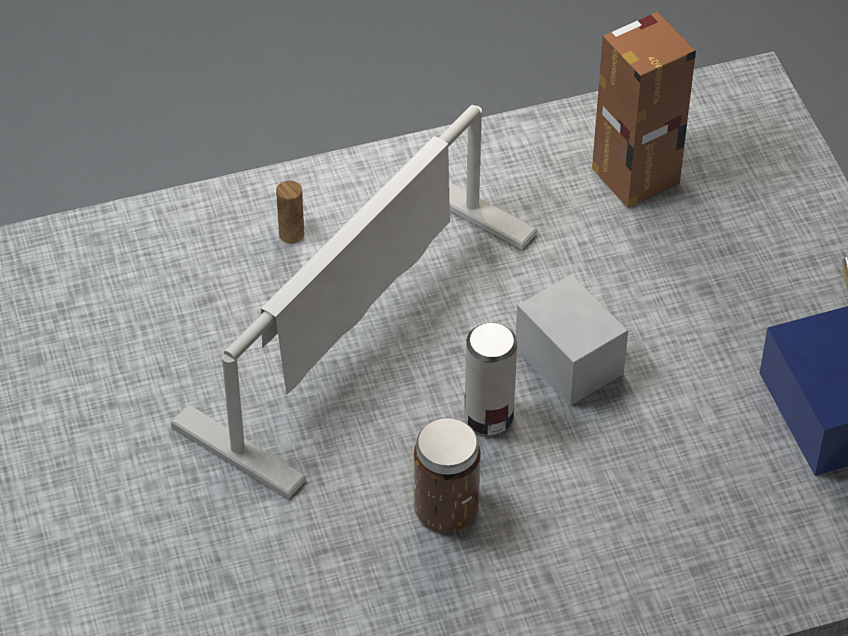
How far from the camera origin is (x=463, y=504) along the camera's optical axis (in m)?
2.552

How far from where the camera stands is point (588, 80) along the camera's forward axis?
4.126 meters

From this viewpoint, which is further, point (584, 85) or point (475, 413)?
point (584, 85)

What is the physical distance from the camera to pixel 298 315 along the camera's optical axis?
2.583 m

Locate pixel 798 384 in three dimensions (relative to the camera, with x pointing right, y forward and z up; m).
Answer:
(0.393, 2.610, -0.070)

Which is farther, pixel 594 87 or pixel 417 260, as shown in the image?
pixel 594 87

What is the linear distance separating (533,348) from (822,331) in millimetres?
309

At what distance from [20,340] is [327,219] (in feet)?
1.245

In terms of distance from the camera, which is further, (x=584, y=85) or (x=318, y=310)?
(x=584, y=85)

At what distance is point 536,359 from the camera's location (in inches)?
106.58

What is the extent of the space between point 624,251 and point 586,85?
52.10 inches

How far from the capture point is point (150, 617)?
2.520 m

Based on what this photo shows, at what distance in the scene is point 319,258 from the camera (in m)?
2.591

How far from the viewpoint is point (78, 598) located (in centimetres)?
253.4

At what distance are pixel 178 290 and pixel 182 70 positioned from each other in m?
1.402

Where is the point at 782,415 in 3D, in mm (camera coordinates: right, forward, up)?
(386, 2683, -105)

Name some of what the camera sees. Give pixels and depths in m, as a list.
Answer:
- box (571, 339): 2.653 m
- can (490, 378): 2.585 m

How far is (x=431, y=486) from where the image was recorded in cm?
252.6
